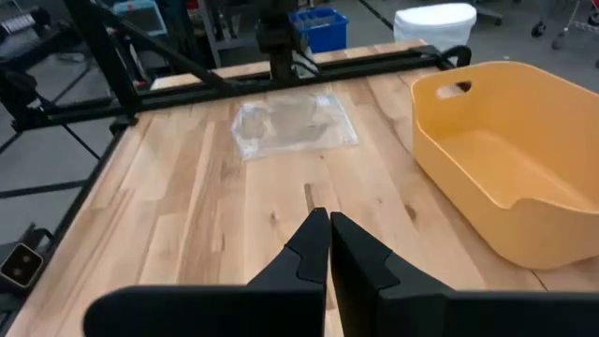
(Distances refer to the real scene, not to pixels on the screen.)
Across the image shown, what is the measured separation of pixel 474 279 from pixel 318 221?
1.008 feet

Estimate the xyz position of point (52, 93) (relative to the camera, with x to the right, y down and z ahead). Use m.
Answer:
(-2.408, -0.746, 2.904)

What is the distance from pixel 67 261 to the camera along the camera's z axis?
1.317 ft

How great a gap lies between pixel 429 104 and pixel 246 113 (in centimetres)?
35.8

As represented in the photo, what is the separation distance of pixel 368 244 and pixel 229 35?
10.180ft

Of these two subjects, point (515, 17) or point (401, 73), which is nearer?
point (401, 73)

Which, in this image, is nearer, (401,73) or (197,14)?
(401,73)

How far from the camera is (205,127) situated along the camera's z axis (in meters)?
0.613

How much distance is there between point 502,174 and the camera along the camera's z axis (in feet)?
1.399

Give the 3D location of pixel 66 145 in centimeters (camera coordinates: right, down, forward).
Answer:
(-173.2, -18.1, 221.5)

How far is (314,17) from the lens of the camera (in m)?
2.094

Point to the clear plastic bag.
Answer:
(292,122)

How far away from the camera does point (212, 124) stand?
0.619 metres

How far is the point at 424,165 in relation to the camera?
0.434 metres

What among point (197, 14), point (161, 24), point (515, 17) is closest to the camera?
point (161, 24)

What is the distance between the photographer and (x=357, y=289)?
2.82 inches

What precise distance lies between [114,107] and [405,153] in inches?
25.18

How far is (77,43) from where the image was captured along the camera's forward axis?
809 millimetres
